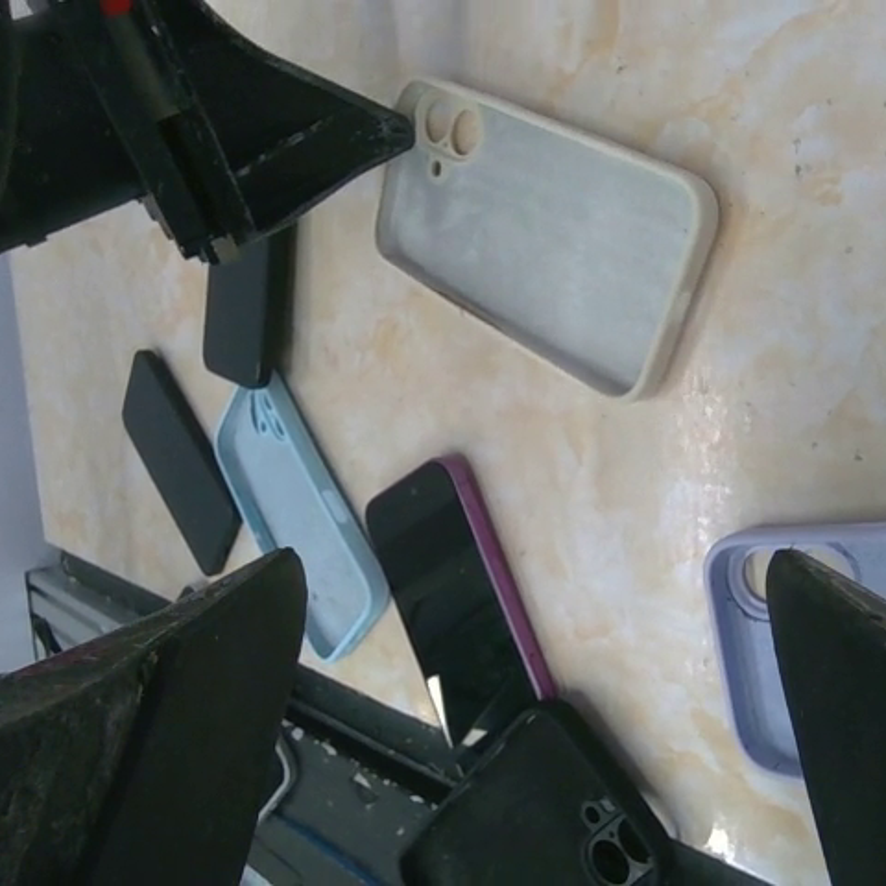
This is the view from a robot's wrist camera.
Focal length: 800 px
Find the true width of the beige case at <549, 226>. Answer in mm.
76 mm
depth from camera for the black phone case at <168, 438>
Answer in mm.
502 mm
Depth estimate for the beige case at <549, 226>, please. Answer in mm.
281 mm
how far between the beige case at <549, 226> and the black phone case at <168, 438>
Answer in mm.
336 mm
